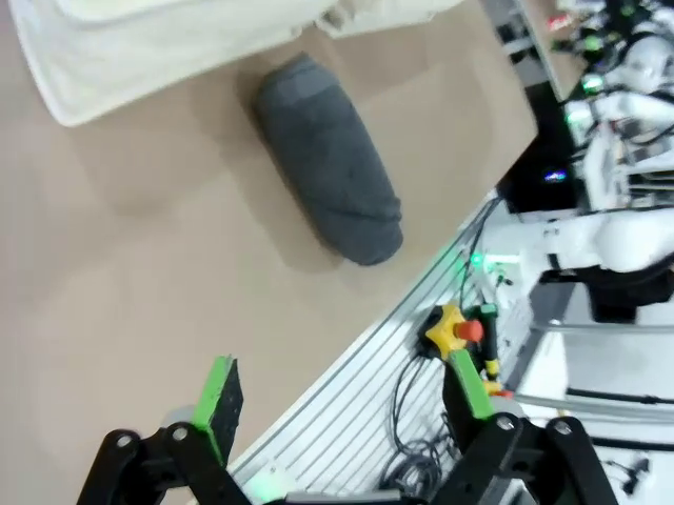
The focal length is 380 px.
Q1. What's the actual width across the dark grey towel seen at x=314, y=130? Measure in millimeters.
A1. 84mm.

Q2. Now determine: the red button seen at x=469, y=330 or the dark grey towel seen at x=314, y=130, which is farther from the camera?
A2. The red button.

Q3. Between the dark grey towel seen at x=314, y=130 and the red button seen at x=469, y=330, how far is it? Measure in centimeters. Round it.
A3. 49cm.

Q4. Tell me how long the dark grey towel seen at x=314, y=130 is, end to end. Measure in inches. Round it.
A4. 8in.

